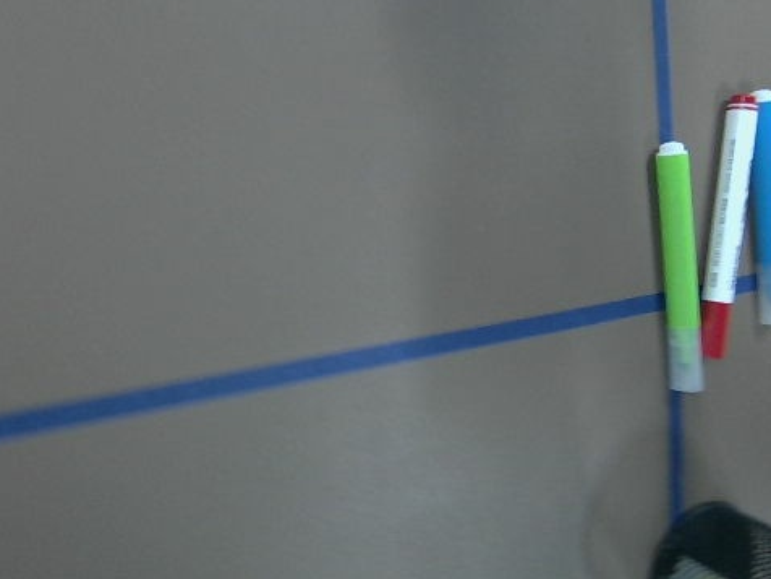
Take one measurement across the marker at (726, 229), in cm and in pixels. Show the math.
Physical span ≈ 14.3 cm
Endpoints: (711, 357), (743, 95)
Span in the image = √((743 − 711)² + (357 − 95)²) = 264 px
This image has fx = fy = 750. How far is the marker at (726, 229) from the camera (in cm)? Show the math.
Depth = focal length × physical span / span in the image = 750 × 14.3 / 264 = 40.6 cm
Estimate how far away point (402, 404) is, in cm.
34.1
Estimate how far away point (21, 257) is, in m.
0.272
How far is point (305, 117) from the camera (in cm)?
31.3
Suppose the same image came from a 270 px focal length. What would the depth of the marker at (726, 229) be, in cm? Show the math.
Depth = focal length × physical span / span in the image = 270 × 14.3 / 264 = 14.6 cm
